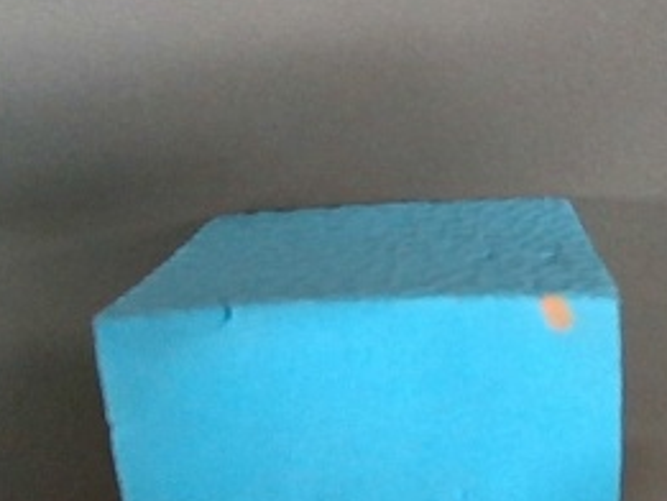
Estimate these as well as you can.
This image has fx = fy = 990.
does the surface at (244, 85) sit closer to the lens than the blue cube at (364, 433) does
no
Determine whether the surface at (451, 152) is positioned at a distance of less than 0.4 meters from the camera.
yes
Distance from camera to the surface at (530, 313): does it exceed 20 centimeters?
no
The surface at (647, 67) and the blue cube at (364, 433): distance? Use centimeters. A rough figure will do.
around 8 centimeters
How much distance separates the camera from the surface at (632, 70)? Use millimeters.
around 151 millimeters
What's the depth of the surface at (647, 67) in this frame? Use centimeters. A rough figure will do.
around 15 centimeters
